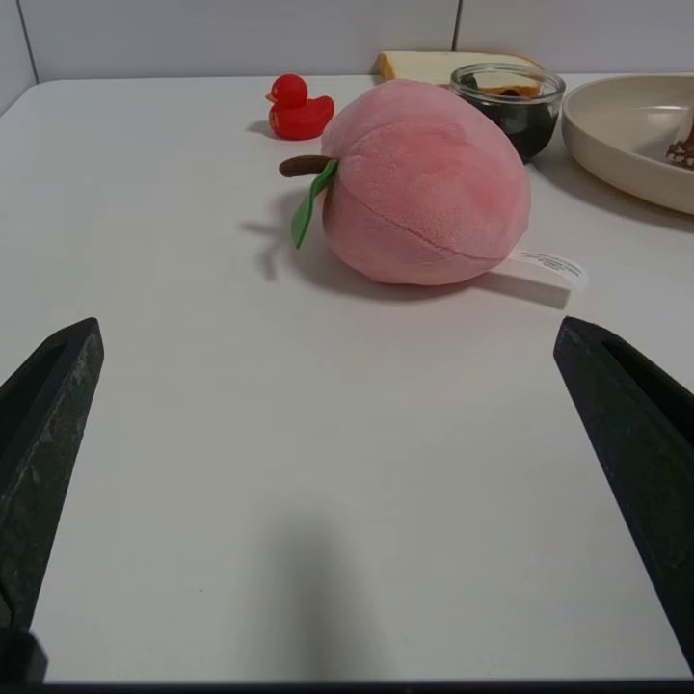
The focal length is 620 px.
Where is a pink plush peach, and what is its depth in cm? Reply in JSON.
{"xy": [425, 215], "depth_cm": 28.1}
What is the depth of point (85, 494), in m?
0.231
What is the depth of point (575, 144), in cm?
40.2
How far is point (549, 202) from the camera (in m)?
0.390
